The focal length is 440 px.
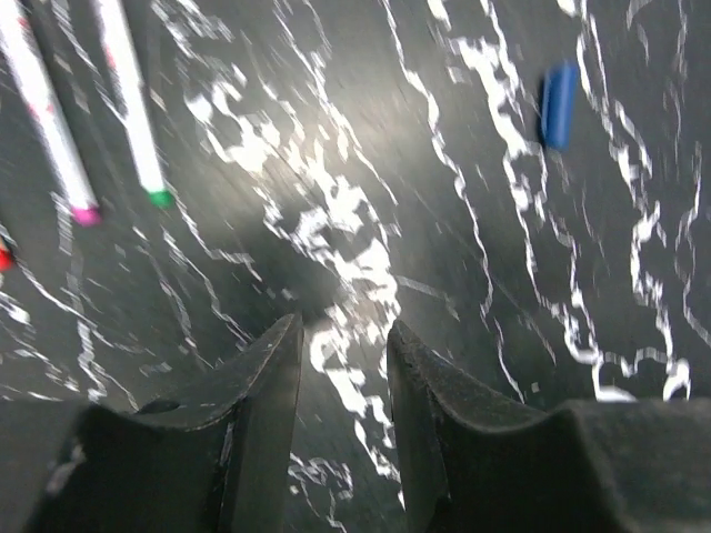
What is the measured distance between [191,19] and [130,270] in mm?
122

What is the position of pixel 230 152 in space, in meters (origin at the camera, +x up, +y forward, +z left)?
(0.056, 0.211, 0.057)

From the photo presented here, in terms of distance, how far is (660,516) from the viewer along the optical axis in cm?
2.8

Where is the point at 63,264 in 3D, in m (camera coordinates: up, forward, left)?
(0.002, 0.207, 0.136)

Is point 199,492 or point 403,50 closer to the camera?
point 199,492

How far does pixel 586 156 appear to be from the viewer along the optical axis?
239 mm

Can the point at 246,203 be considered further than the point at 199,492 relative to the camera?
Yes

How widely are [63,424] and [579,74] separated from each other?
27.2 centimetres

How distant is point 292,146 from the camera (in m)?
0.21

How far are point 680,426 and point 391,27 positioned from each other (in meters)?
0.22

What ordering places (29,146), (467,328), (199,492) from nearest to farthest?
(199,492) < (29,146) < (467,328)

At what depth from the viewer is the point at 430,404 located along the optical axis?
76 millimetres

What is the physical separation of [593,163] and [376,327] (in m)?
0.15

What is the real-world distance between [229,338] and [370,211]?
3.84 inches

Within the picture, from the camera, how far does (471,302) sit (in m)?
0.24

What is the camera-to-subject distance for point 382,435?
9.63 inches

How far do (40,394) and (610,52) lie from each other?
0.34m

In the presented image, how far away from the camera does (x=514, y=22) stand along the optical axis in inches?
8.74

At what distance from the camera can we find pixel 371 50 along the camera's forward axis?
0.700 ft

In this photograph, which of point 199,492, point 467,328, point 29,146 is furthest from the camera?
point 467,328

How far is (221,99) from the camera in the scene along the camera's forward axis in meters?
0.21

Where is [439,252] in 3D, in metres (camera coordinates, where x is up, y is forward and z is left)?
(0.009, 0.234, -0.049)
